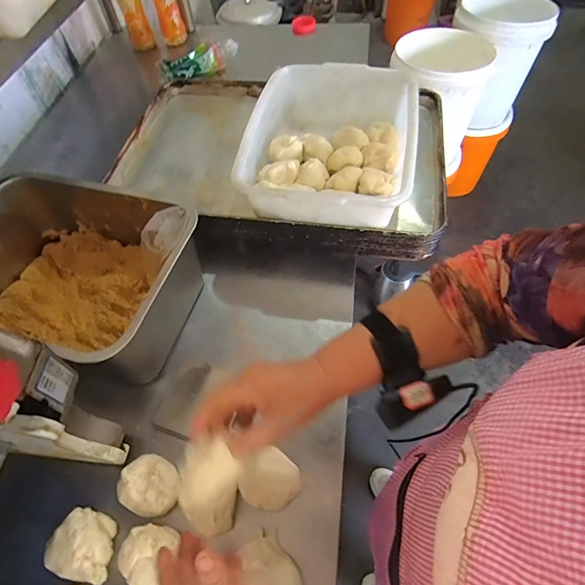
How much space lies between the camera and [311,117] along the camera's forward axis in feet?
2.51

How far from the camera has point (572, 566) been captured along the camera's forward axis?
0.17 meters

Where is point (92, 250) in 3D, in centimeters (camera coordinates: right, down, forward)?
(-35.2, -7.3, 67.9)

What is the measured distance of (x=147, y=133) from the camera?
0.79 metres

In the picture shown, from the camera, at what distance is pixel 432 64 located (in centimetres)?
128.6

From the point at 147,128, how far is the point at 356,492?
1.12m

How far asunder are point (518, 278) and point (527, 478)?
16.0 centimetres

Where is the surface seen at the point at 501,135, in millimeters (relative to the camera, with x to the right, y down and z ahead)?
(881, -659, 1624)

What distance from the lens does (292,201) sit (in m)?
0.55

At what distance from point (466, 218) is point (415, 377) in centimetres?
176.5

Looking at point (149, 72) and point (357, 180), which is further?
point (149, 72)

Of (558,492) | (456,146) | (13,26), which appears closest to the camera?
(558,492)

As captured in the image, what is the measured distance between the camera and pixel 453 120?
1476 mm

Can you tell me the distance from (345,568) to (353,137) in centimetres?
112.6

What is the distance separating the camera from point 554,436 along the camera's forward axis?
0.685 feet

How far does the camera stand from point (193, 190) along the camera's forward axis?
74.0cm

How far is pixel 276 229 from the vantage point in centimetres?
63.6

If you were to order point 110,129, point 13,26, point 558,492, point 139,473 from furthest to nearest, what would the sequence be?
point 110,129 → point 13,26 → point 139,473 → point 558,492

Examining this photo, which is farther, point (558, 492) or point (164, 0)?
point (164, 0)

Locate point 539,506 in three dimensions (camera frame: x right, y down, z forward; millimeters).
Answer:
(126, 109, 197)

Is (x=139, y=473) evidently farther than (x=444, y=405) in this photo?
No

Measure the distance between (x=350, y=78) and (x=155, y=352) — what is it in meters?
0.60

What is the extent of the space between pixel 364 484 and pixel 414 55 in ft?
4.51
